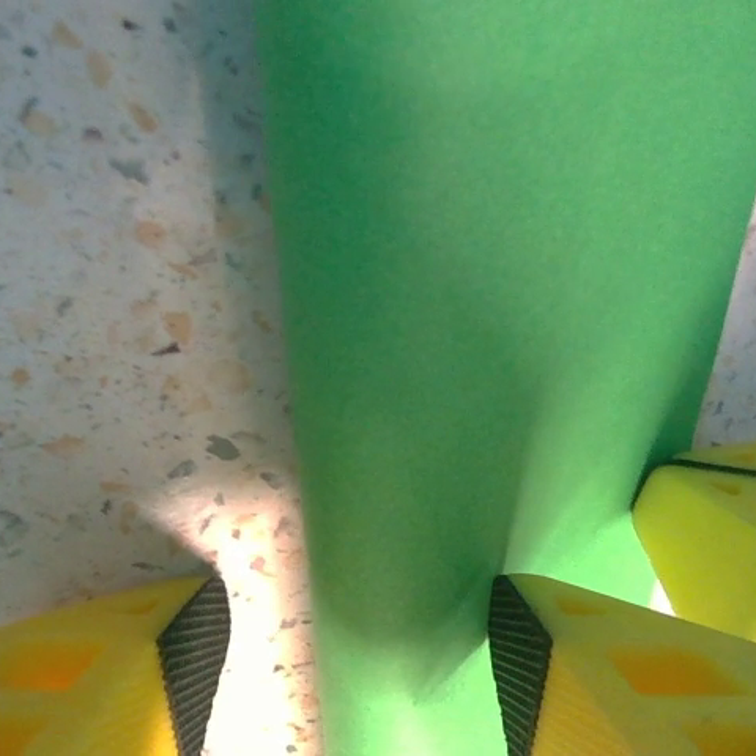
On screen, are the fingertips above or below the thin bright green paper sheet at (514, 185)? In the image, the fingertips are below the thin bright green paper sheet at (514, 185).
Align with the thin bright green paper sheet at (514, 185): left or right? The side of the gripper that the thin bright green paper sheet at (514, 185) is on is the right.
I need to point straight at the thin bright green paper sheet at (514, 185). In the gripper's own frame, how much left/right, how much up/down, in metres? Aligning the claw with the thin bright green paper sheet at (514, 185) in the gripper's own frame takes 0.020 m right and 0.059 m up.
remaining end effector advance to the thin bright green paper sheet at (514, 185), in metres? Projected onto the approach axis, the distance from the fingertips to the thin bright green paper sheet at (514, 185) comes to 0.015 m.
